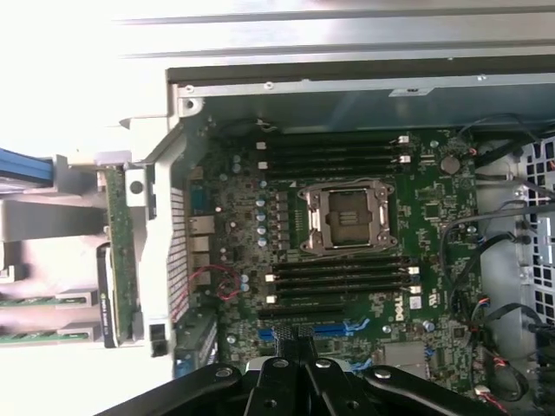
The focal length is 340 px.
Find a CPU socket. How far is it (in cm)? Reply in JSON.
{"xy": [349, 211], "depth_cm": 36.1}
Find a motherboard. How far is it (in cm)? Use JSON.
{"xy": [318, 238], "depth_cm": 35.9}
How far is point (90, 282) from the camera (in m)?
0.364
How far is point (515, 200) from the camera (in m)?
0.363
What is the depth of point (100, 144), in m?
0.378
